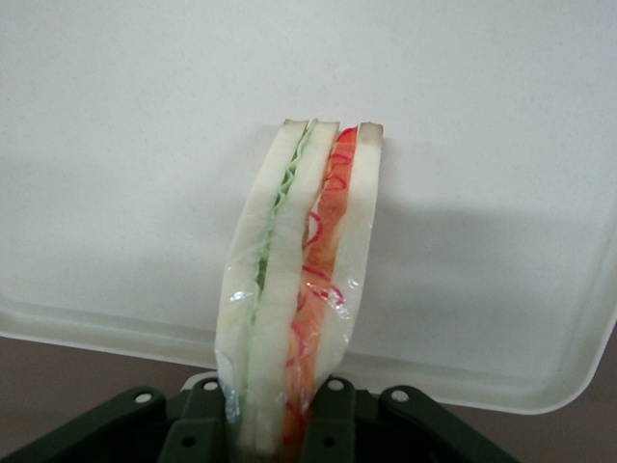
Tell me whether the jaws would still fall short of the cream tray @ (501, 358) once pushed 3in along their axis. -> no
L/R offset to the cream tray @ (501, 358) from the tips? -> Should be 0.126m right.
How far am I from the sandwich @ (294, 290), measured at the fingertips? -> My estimate: 0.062m.
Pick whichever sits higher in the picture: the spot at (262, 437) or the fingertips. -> In the picture, the fingertips appear higher than the spot at (262, 437).
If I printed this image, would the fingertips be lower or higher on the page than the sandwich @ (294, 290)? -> The fingertips are lower in the image.
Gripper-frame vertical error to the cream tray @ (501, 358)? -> It's 0.030m down.
